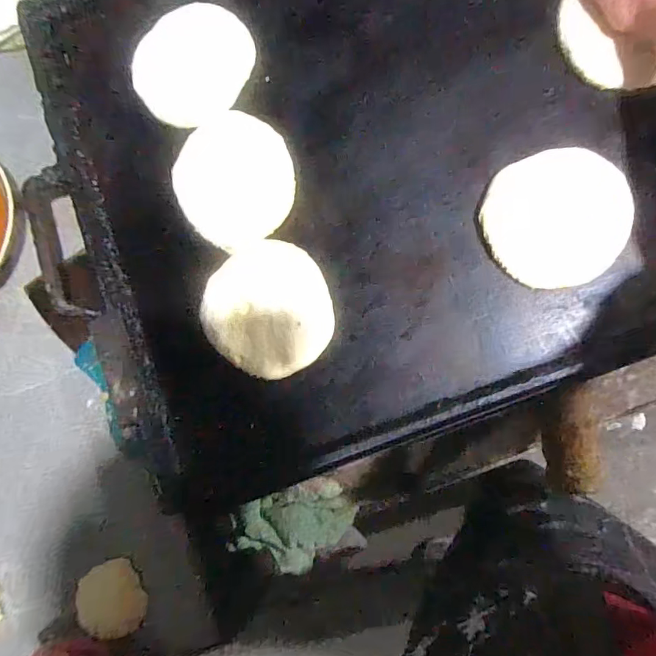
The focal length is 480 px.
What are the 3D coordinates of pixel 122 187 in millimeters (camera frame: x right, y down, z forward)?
(-195, -134, 464)

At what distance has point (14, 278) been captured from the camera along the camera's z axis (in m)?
0.489

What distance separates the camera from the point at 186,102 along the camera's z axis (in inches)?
17.97

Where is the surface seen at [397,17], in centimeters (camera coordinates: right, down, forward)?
(6.7, -30.5, 45.5)

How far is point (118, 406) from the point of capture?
1.355 feet

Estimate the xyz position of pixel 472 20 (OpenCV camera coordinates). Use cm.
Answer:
(13.8, -29.8, 44.3)

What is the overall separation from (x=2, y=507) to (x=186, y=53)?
0.468 meters

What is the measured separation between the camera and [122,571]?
44.5 centimetres

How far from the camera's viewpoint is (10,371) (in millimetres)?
486

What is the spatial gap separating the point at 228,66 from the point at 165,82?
0.203ft

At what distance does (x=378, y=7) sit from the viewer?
0.454 m

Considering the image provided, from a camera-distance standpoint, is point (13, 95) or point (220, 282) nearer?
point (220, 282)

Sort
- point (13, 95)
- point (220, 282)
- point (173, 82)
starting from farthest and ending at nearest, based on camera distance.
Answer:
point (13, 95), point (173, 82), point (220, 282)

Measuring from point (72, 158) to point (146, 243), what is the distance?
0.098m

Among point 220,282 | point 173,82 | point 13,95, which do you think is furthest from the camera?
point 13,95

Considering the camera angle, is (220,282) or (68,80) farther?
(68,80)

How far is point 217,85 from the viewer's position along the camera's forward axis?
46.4 cm

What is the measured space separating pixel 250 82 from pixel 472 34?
22.2 cm

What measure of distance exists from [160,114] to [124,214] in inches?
3.87

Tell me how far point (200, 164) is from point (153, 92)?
0.269 ft

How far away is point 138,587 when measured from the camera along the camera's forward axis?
0.445m

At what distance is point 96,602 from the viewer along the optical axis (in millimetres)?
431

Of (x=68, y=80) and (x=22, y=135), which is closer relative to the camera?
(x=68, y=80)
